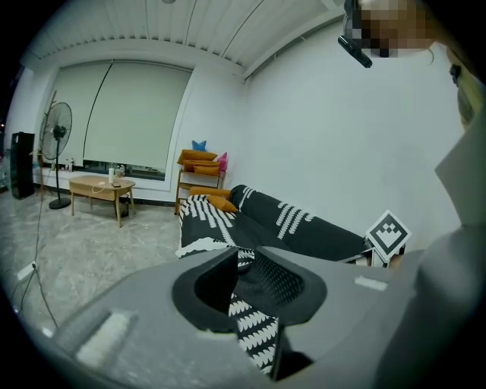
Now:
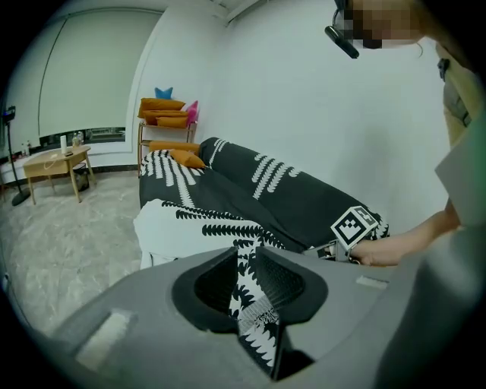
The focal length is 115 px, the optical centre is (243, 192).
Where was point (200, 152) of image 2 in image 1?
[231, 197]
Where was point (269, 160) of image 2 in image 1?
[289, 208]
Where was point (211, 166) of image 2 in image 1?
[240, 210]
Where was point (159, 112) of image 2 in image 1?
[196, 161]
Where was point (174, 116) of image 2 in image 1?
[208, 166]
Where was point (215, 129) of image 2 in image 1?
[242, 177]
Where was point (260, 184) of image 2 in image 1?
[283, 227]
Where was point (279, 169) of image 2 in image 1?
[298, 215]
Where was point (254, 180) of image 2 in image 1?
[278, 224]
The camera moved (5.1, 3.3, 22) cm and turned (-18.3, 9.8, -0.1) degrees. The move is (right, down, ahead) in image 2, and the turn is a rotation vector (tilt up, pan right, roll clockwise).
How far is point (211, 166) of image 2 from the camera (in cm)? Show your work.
In image 1: (240, 210)
Lens distortion: small
Corrected for the turn = (240, 210) rotated by (18.3, -9.8, 0.1) degrees = (220, 173)
Parallax in x = 220 - 211 = 9 px, too small to triangulate
Depth by eye: about 104.5 cm
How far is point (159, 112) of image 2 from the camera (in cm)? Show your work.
In image 1: (196, 161)
Lens distortion: too large to triangulate
Depth by eye: about 94.5 cm
